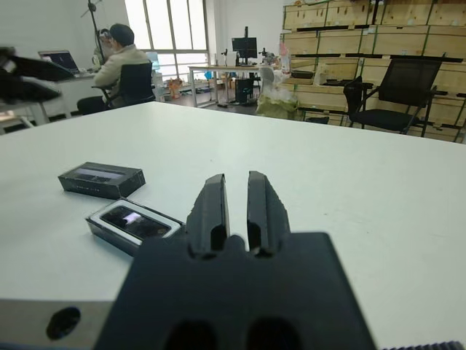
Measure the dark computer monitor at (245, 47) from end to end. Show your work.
True size ≈ 37.6 cm
Endpoints: (233, 47), (256, 47)
Size in the image = 256 - 233 = 23 px
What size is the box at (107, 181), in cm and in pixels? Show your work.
True size ≈ 12.1 cm
Endpoints: (60, 175), (141, 186)
Size in the image = √((141 - 60)² + (186 - 175)²) = 82 px
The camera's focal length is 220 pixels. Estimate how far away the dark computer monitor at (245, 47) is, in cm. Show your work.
Depth = focal length × true size / size in the image = 220 × 37.6 / 23 = 359.7 cm
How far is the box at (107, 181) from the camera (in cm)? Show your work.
Depth = focal length × true size / size in the image = 220 × 12.1 / 82 = 32.5 cm
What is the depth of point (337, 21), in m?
2.335
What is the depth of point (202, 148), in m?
0.485
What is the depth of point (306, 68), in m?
2.626
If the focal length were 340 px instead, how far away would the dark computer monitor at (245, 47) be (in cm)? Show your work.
Depth = focal length × true size / size in the image = 340 × 37.6 / 23 = 555.8 cm
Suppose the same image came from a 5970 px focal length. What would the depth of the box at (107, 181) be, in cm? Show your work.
Depth = focal length × true size / size in the image = 5970 × 12.1 / 82 = 880.9 cm
